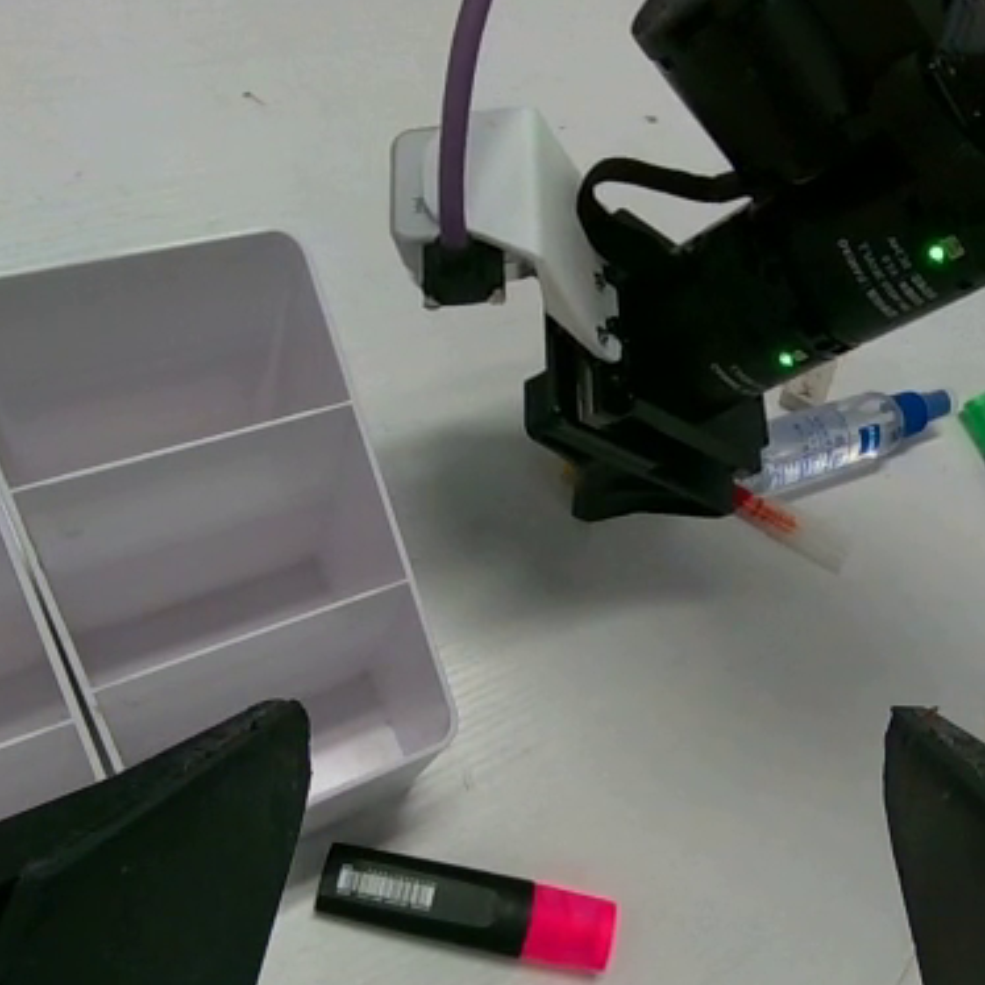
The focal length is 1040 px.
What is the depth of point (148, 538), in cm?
31.8
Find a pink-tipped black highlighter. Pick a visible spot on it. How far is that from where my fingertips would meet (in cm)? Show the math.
Where the fingertips would meet: pixel (590, 727), depth: about 14.9 cm
Pink-tipped black highlighter: pixel (464, 904), depth: about 35.8 cm
Ahead = object depth - fingertip depth = 35.8 - 14.9 = 20.9 cm
Right of the fingertips: about -5.1 cm
Down from the fingertips: about 8.5 cm
Straight-line distance = sqrt(ahead^2 + right^2 + down^2) = sqrt(20.9^2 + (-5.1)^2 + 8.5^2) = 23.1 cm
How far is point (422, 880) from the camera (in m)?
0.36
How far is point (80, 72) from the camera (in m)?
0.44
